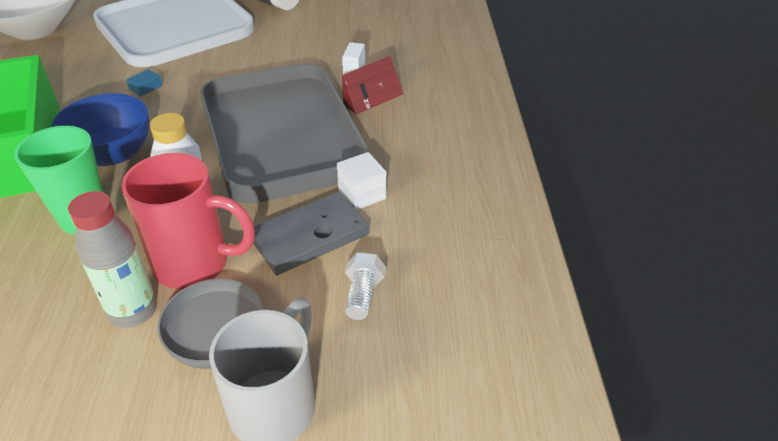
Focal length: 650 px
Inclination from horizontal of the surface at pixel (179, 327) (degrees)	0
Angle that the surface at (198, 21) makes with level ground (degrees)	0
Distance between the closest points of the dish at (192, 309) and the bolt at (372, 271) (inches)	3
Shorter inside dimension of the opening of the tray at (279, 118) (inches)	6
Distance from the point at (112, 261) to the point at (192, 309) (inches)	4
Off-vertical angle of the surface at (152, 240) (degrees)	0
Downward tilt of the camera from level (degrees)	44
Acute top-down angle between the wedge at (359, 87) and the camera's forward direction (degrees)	51
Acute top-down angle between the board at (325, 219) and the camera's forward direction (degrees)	56
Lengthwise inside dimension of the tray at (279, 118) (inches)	8
